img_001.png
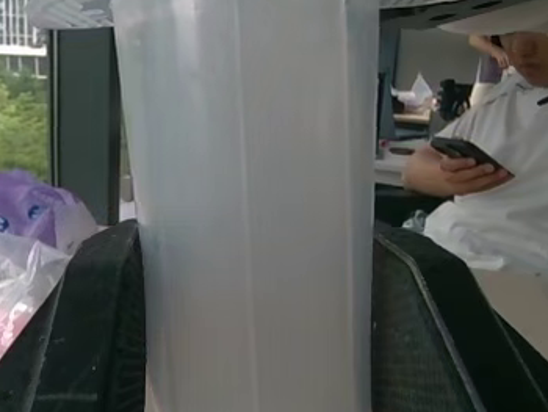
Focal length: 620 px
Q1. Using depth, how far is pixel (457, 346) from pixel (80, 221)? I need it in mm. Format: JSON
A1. {"value_mm": 439}

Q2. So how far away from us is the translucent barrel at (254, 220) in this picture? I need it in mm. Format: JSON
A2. {"value_mm": 80}

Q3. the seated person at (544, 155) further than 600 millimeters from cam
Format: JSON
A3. {"value": true}

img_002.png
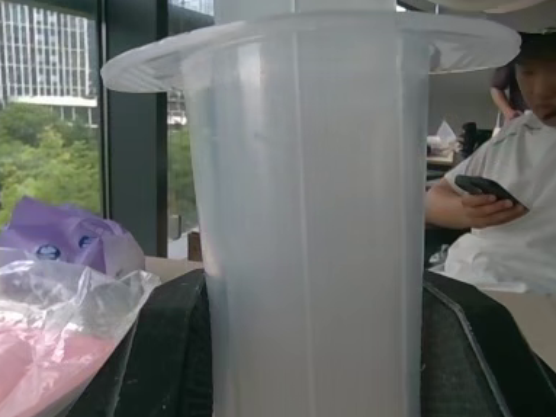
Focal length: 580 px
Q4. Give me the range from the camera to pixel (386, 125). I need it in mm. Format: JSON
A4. {"value_mm": 80}

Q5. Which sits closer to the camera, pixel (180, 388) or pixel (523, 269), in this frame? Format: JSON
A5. {"value": "pixel (180, 388)"}

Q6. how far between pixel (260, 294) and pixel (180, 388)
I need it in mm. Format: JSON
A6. {"value_mm": 20}

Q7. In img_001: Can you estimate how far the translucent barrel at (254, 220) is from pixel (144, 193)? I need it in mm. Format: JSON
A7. {"value_mm": 17}

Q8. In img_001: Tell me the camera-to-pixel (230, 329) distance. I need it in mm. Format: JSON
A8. {"value_mm": 82}

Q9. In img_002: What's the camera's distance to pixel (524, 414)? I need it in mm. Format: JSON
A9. {"value_mm": 60}

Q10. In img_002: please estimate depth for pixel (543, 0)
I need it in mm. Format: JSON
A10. {"value_mm": 187}

